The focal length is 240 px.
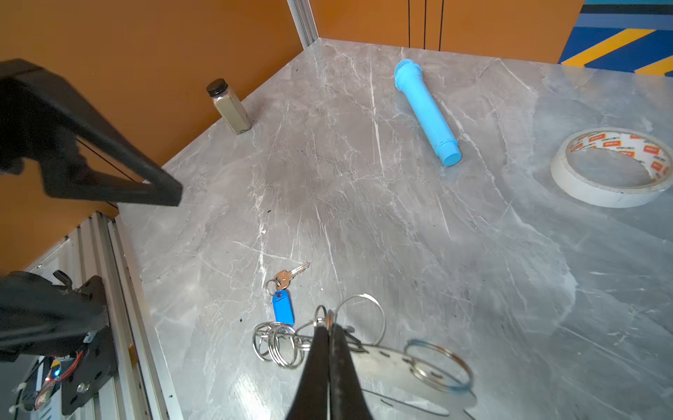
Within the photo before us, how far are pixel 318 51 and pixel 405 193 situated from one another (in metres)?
0.547

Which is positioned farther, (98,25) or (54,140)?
(98,25)

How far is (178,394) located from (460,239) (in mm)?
380

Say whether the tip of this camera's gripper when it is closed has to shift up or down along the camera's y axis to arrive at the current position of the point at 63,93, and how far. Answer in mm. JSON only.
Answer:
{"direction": "up", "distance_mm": 102}

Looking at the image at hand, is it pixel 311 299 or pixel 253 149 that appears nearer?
pixel 311 299

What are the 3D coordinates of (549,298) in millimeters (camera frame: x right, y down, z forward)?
(213, 87, 227)

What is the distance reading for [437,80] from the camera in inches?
17.87

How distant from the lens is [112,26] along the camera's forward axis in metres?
0.462

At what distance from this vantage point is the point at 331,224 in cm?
34.7

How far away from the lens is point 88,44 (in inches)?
17.76

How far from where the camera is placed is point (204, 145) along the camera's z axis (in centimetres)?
58.3

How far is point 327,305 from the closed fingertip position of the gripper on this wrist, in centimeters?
20.2

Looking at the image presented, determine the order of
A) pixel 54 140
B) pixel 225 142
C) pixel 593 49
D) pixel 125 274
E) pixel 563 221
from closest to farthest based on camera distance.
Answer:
pixel 54 140
pixel 563 221
pixel 593 49
pixel 125 274
pixel 225 142

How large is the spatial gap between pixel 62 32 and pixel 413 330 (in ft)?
2.382

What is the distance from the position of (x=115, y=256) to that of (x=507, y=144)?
724 mm

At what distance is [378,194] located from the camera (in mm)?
351

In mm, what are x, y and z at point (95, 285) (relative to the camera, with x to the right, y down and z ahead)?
(-411, 137, 416)

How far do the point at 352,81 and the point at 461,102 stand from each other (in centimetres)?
24.3

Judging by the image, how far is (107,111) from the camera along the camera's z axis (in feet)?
1.666

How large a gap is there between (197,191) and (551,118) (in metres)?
0.615

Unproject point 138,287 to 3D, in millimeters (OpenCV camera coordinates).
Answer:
(-321, 134, 400)

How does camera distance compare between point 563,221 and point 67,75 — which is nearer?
point 563,221

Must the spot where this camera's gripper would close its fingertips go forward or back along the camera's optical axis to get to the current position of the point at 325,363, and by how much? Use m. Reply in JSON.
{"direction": "back", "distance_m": 0.022}

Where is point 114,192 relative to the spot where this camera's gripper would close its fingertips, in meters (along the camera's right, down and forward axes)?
(-0.129, -0.056, 0.049)

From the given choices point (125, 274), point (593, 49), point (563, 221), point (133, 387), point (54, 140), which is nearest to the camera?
point (54, 140)

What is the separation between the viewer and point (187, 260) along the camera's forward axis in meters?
0.394

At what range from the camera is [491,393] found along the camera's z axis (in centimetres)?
20.4
